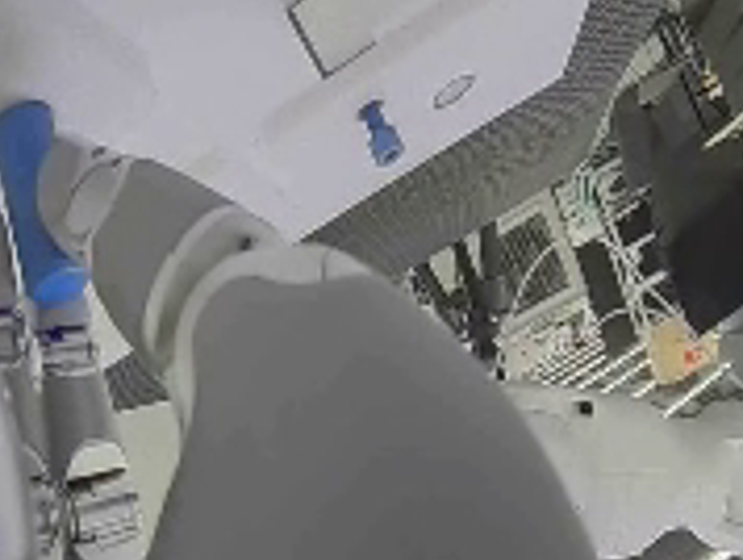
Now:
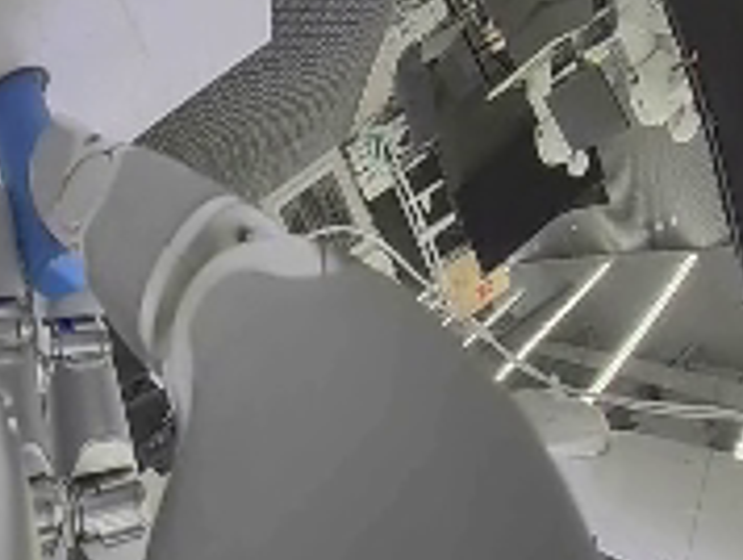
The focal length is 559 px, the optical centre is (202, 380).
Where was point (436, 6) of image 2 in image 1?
[653, 46]
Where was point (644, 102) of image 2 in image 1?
out of view
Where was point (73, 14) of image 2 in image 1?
[492, 45]
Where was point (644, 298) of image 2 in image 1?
out of view
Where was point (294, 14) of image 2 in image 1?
[580, 58]
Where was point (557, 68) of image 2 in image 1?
out of view
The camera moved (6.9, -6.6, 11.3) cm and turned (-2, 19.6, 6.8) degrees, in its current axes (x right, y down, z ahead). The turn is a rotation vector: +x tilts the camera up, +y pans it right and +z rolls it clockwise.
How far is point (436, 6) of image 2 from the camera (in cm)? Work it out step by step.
Match in image 1: (653, 46)
Lens distortion: too large to triangulate
Depth ≈ 184.0 cm
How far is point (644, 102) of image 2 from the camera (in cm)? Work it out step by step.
Match in image 1: out of view, so can't triangulate
Depth ≈ 206.6 cm
